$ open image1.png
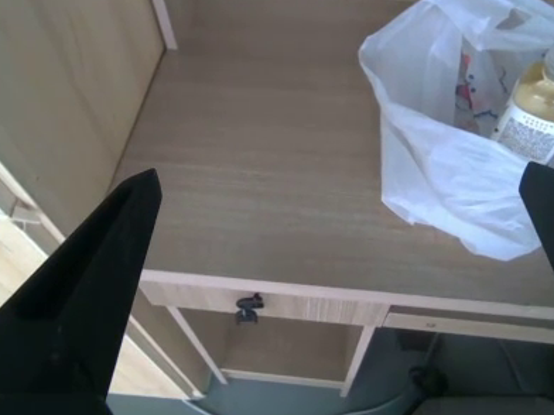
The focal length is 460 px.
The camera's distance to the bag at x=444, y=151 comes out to 0.42 m.
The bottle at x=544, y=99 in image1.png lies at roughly 0.38 m from the camera.
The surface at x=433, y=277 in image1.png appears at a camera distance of 0.44 m.
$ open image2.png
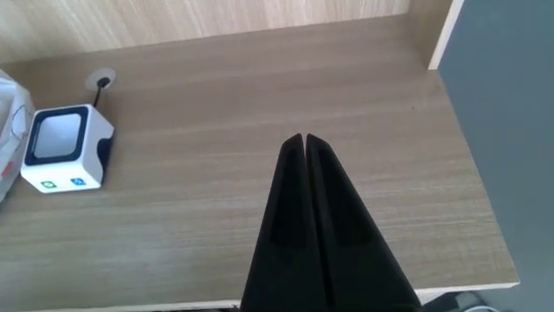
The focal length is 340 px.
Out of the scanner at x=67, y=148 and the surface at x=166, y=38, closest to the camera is the scanner at x=67, y=148.
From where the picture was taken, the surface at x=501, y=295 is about 1.03 m away.
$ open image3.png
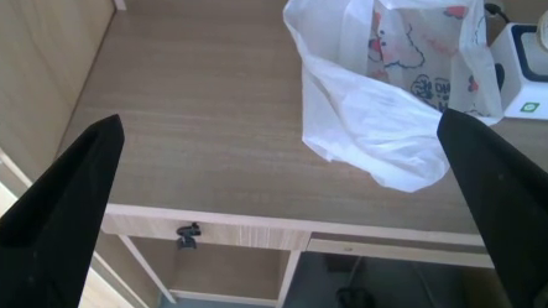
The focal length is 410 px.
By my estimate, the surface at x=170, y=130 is 0.50 m from the camera.
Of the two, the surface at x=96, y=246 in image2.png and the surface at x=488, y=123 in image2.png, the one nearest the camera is the surface at x=96, y=246 in image2.png.
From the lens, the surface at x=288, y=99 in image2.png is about 0.55 m away.
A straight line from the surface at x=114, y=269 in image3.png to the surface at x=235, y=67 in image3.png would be 0.41 m long.
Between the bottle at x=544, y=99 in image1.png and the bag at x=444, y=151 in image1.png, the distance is 0.09 m.
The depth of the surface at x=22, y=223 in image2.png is 0.47 m.
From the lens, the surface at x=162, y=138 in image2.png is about 0.53 m away.
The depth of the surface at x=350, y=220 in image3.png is 0.45 m.
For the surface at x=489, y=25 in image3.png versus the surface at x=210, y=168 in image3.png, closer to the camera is the surface at x=210, y=168 in image3.png.
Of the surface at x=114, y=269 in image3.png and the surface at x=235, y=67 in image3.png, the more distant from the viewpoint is the surface at x=114, y=269 in image3.png.
